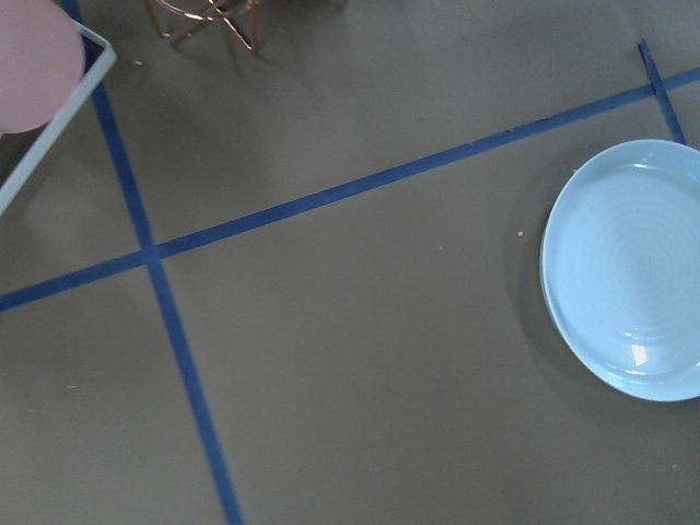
1. Is the camera more than 10 cm away from the surface at 391,265?
yes
2. Checking: how far is the surface at 7,210 from my camera right now?
roughly 31.1 cm
3. How far away from the viewer does the surface at 381,211 sit?
roughly 35.0 cm
4. Which one is closer to the lens, the surface at 527,20 or the surface at 54,470, in this image?
the surface at 54,470
5. Could you work out the distance between the surface at 383,477 and the surface at 381,211?
roughly 17.6 cm
